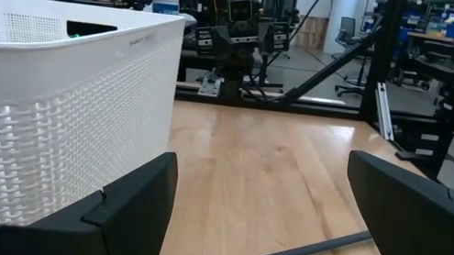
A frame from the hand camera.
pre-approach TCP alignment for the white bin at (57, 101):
Left by 0.093 m / up by 0.012 m.
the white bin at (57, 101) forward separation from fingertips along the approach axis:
0.034 m.
